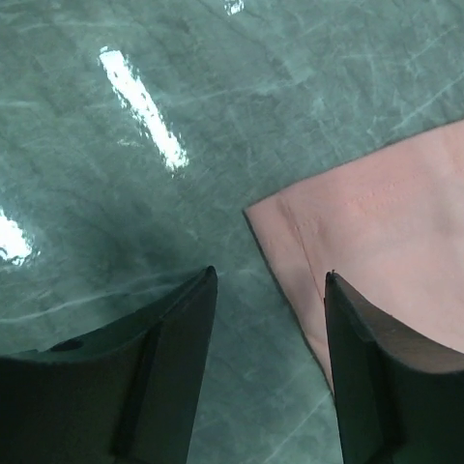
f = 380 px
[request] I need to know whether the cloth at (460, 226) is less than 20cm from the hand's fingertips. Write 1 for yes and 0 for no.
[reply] 1
